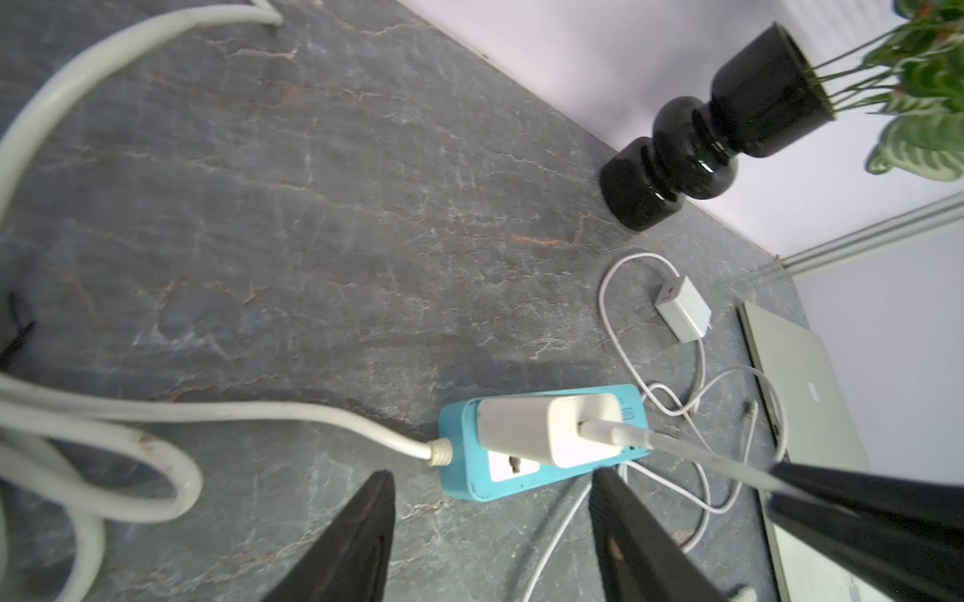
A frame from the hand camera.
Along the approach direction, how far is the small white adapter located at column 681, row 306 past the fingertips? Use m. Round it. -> That'd be 0.25 m.
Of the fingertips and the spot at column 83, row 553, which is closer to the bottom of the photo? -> The spot at column 83, row 553 is closer to the bottom edge than the fingertips.
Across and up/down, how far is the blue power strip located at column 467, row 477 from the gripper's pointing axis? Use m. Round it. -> To line the gripper up with the blue power strip located at column 467, row 477 in its own frame, it should move 0.01 m left and 0.07 m down.
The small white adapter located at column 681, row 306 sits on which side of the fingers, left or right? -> Right, I think.
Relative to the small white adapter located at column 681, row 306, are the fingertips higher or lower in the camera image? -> In the camera image, the fingertips appear lower than the small white adapter located at column 681, row 306.
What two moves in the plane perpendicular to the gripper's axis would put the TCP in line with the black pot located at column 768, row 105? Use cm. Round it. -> To center the black pot located at column 768, row 105 on the tool axis, the gripper moves 23 cm right and 9 cm up.
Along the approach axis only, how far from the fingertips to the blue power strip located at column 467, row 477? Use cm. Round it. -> Approximately 6 cm.
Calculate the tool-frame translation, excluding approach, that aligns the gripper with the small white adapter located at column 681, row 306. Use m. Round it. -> Move the gripper 0.21 m right and 0.08 m down.
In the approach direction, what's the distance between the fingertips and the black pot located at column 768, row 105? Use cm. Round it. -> 25 cm ahead.
